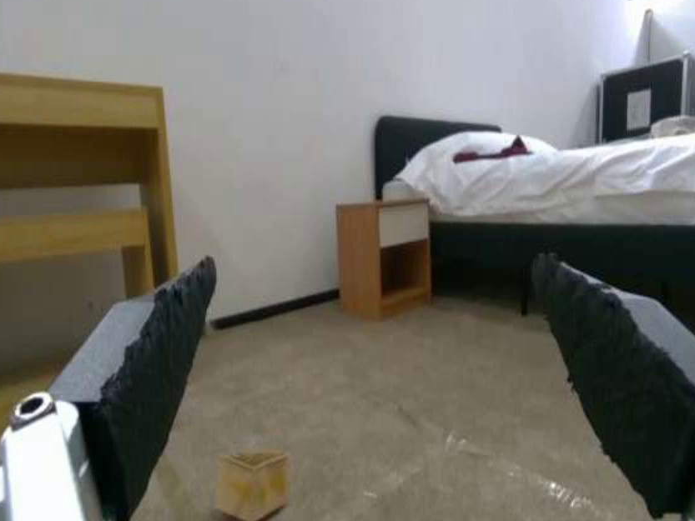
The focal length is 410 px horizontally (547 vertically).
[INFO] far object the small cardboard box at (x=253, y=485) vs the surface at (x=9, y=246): the surface at (x=9, y=246)
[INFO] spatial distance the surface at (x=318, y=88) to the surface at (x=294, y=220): 0.59 m
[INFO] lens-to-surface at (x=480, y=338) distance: 1.67 m
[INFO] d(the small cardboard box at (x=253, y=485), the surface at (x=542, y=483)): 0.60 m
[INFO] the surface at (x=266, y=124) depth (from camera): 2.19 m
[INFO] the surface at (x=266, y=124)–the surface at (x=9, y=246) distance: 1.27 m
